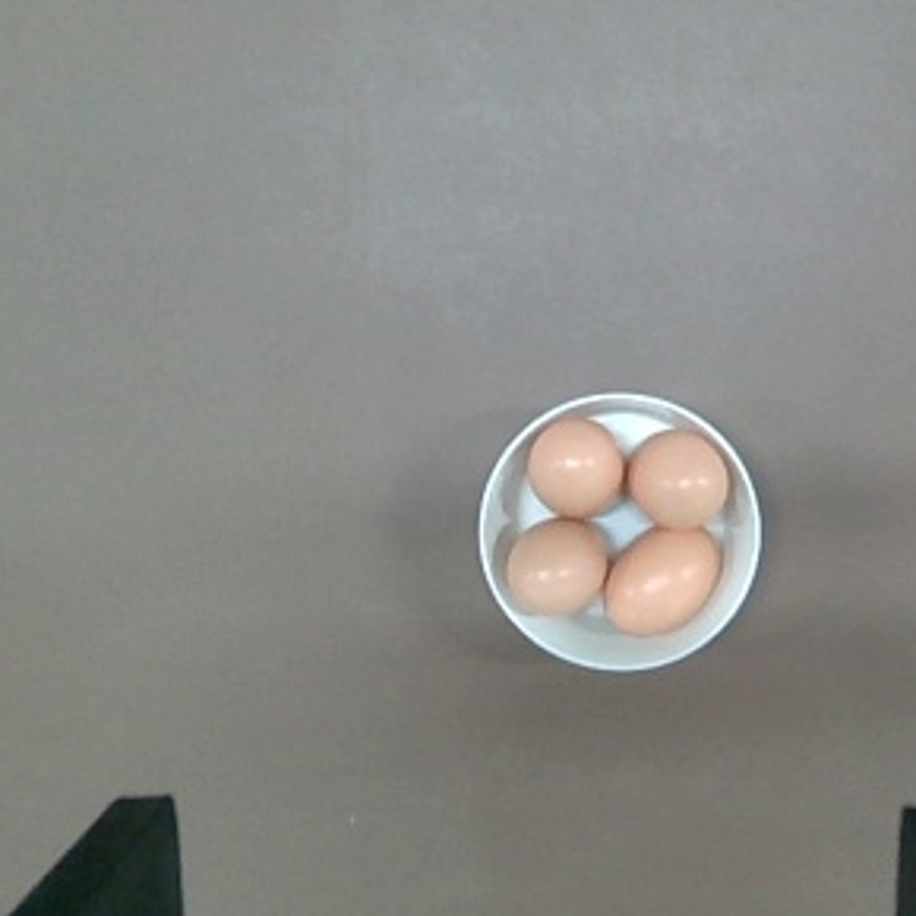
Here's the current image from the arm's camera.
Operator: 2 cm of clearance, enough for the egg near (661, 579)? Format: JSON
Robot: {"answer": false}
Operator: For a 20 cm opening, is the bowl narrow enough? Format: JSON
Robot: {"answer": true}
Operator: Distance between the bowl near (582, 636) and the egg near (661, 579) please
In centimetres, please. Format: JSON
Robot: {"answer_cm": 4.6}
Operator: How far off is the egg near (661, 579) from whoever took this picture? In centimetres, please. Format: JSON
Robot: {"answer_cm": 50.8}
